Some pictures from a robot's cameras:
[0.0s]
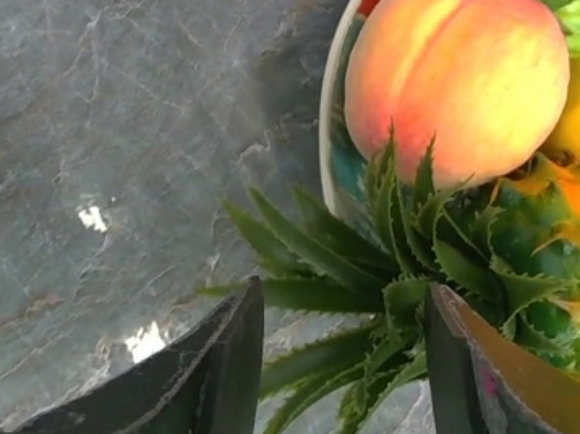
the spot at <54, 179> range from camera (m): 0.21
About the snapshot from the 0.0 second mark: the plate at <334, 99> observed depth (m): 0.22
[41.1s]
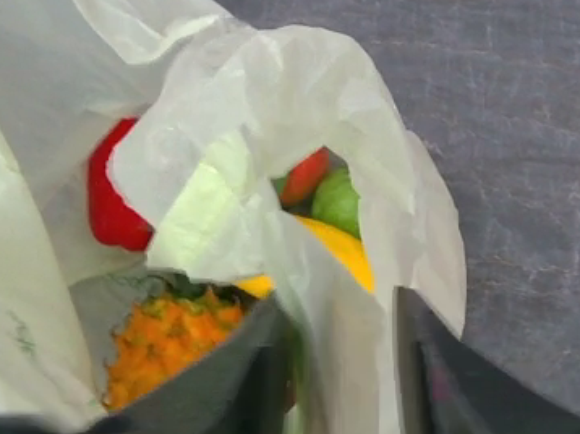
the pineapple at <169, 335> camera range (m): 0.38
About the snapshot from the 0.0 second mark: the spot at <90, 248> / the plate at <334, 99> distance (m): 0.10
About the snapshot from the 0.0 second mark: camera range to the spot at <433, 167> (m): 0.19
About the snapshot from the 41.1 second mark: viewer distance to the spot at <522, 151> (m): 0.49
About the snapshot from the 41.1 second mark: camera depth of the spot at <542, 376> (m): 0.44
